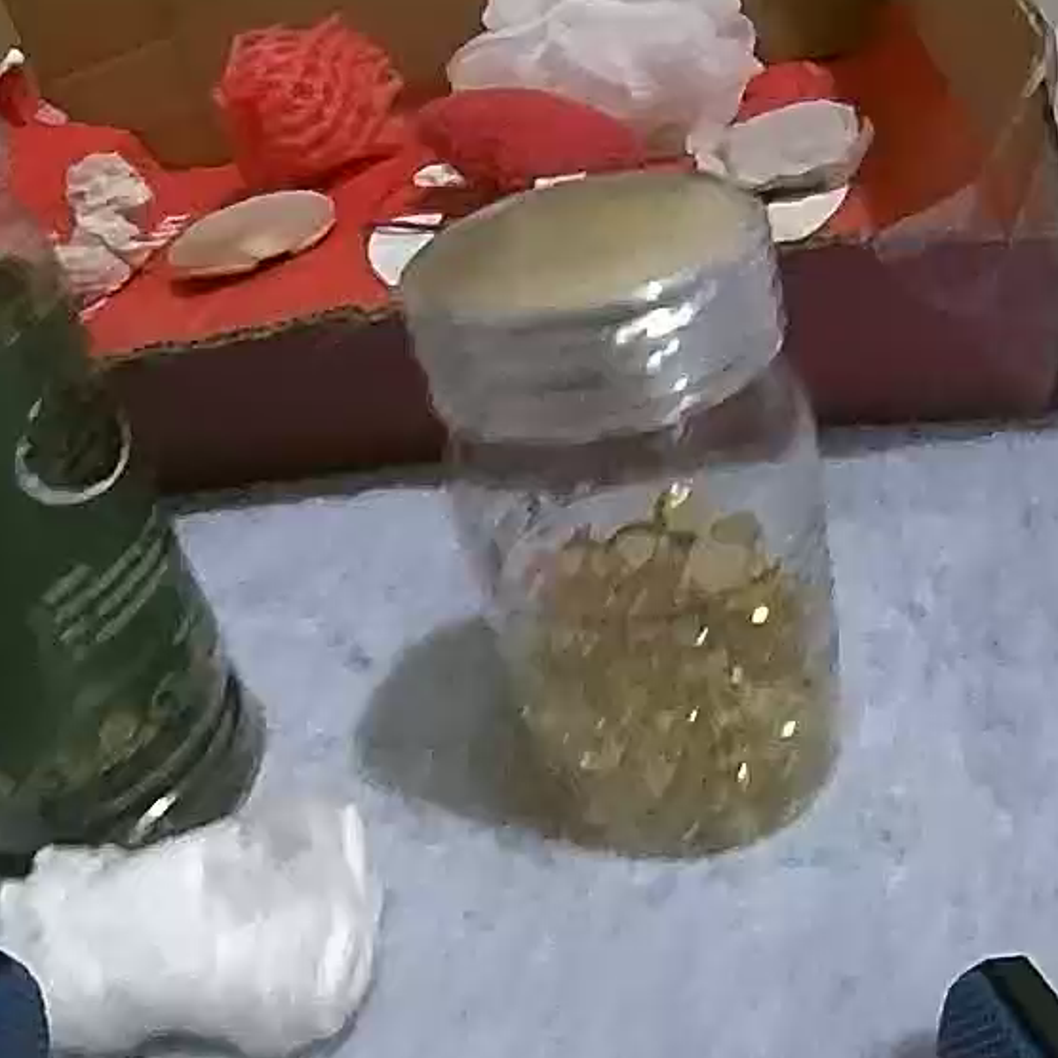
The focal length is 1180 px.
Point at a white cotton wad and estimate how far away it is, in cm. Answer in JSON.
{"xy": [235, 935], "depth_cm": 13.5}
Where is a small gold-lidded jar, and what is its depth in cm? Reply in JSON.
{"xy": [638, 461], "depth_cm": 11.5}
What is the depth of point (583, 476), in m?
0.117
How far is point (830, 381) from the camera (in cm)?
19.9
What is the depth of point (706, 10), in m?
0.319
